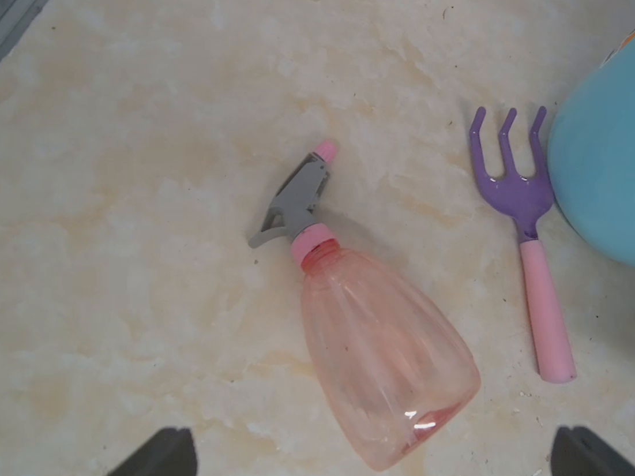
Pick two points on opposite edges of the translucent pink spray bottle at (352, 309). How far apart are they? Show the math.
True span ≈ 17.1 cm
Edges: (276, 194), (434, 433)
Apparent span = √((434 - 276)² + (433 - 194)²) = 287 px
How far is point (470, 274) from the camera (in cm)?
30.8
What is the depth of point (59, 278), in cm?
24.4
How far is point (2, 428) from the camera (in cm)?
22.1
